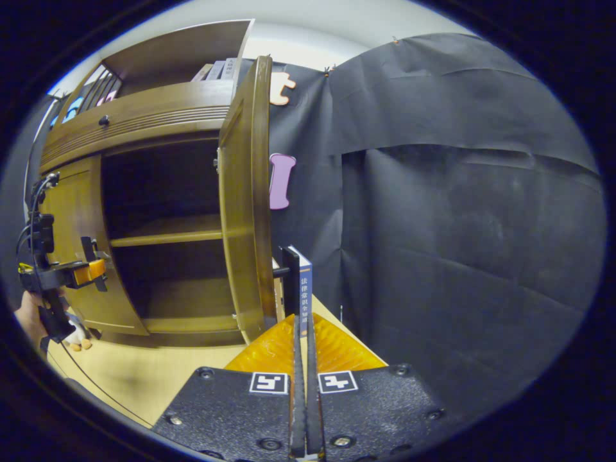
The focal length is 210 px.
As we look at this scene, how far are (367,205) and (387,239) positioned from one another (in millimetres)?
220

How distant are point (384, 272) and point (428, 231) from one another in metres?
0.27

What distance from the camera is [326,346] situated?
0.09 metres

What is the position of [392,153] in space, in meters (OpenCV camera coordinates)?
(0.303, -0.316, 0.642)

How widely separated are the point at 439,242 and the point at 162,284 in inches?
37.69

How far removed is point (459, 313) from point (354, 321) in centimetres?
67.5

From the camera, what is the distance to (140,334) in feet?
1.09

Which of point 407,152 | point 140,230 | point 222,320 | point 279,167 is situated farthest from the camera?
point 279,167

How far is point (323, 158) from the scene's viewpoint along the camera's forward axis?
105.5 centimetres

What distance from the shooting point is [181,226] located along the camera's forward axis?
0.42m

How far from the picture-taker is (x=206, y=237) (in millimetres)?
359

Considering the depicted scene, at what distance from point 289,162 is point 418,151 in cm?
65.1

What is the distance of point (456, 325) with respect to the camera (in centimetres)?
45.5

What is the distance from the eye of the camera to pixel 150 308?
17.70 inches

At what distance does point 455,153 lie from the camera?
0.43m

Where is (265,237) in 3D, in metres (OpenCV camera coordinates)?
(-0.026, 0.005, 0.124)

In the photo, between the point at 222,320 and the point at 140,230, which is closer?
the point at 140,230

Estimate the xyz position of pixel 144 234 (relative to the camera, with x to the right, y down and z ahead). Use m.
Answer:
(-0.351, 0.006, 0.340)

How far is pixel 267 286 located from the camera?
13.2 cm

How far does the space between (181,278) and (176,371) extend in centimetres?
42.4

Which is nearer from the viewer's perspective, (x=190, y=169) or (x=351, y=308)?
(x=190, y=169)

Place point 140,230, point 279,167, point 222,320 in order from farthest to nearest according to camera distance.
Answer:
point 279,167 > point 222,320 > point 140,230

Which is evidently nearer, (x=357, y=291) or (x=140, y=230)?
(x=140, y=230)
